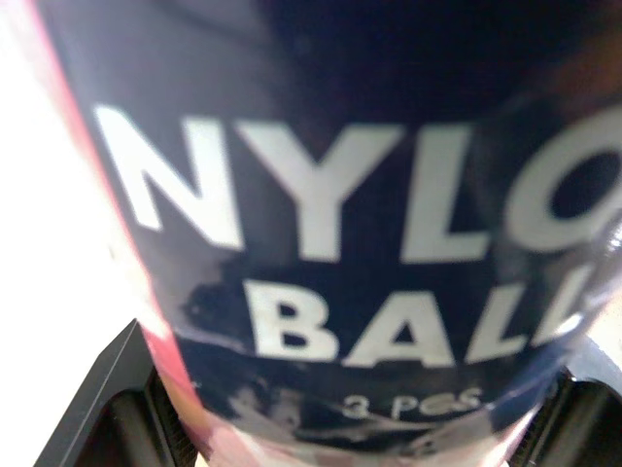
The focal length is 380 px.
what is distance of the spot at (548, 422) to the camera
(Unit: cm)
Depth: 6.3 centimetres.
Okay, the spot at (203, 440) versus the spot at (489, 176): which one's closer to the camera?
The spot at (489, 176), by the look of it.
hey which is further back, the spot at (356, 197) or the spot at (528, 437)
Probably the spot at (528, 437).
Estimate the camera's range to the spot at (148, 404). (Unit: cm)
Depth: 6.1 centimetres.
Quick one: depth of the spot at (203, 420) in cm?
The camera is 6.1 centimetres from the spot at (203, 420).
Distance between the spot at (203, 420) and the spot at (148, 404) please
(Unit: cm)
Roughly 0.9 centimetres in a straight line.
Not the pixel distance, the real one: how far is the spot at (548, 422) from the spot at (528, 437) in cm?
About 0.5 centimetres, straight-line.
